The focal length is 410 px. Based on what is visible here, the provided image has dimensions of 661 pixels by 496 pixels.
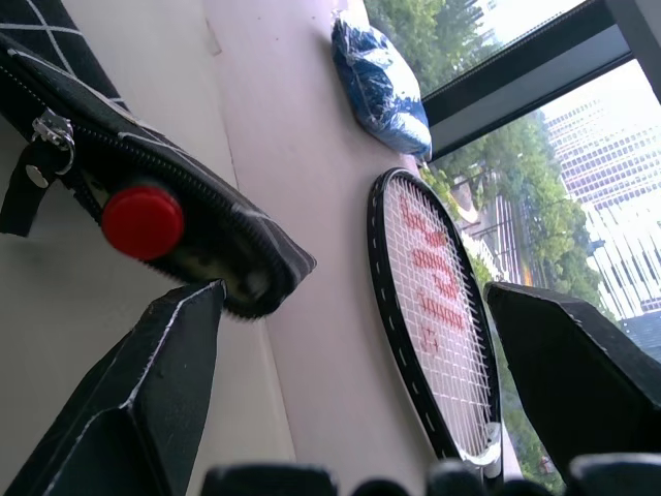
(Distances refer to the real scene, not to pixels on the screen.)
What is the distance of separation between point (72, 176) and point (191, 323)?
0.081 meters

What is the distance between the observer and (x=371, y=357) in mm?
309

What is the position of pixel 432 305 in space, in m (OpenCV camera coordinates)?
(0.103, 0.055, 0.394)

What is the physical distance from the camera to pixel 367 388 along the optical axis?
28.9 cm

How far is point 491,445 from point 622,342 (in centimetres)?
34.8

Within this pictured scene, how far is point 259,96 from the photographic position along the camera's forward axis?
346 mm

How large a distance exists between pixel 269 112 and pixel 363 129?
0.565 ft

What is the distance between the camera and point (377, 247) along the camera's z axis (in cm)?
36.8

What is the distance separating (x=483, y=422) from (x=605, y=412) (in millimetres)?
354

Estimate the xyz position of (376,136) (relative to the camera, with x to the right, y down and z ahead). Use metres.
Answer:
(0.063, -0.138, 0.505)

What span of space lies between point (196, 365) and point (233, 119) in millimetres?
255

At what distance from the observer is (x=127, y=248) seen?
0.127m

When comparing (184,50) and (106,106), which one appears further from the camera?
(184,50)

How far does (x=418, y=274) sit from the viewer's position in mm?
402

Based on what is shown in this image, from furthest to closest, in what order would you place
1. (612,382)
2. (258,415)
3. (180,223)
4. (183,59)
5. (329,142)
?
1. (329,142)
2. (183,59)
3. (258,415)
4. (180,223)
5. (612,382)

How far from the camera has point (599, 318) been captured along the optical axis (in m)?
0.071

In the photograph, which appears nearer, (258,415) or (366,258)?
(258,415)

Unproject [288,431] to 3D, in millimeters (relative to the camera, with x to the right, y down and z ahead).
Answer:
(-20, 99, 218)

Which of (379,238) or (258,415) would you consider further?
(379,238)

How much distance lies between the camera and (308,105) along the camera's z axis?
1.342 ft

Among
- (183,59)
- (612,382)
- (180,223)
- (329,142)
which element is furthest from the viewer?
(329,142)

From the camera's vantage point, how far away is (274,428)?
21.2 centimetres

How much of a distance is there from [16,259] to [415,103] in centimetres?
47.7
